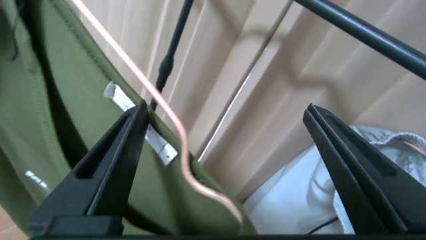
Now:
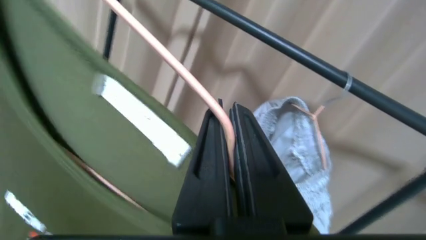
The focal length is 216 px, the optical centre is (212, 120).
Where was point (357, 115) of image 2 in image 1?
out of view
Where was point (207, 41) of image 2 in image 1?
[288, 46]
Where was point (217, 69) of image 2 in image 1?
[291, 78]
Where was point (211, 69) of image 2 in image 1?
[284, 78]
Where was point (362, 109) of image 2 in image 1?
out of view
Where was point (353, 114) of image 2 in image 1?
out of view
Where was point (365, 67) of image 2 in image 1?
out of view
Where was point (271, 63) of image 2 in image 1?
[367, 80]
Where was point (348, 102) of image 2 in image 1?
out of view
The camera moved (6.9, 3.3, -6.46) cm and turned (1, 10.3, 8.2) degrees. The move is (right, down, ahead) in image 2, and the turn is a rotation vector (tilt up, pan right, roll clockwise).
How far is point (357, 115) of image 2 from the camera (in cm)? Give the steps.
Match in image 1: out of view, so can't triangulate
Depth: about 50.6 cm
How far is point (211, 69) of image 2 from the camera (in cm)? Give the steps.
Match in image 1: (284, 78)
Lens distortion: small
Corrected for the turn = (284, 78) rotated by (-1, -10.3, -8.2) degrees = (237, 77)
Parallax in x = 237 - 211 = 26 px
Pixels from centre = 237 - 212 = 25 px
Depth = (focal length * move right - pixels from centre * move ahead) / parallax = (216 * 6.9 - 25 * (-6.46)) / 26 = (1490.4 - (-161.5)) / 26 = 1651.9 / 26 = 63.5 cm
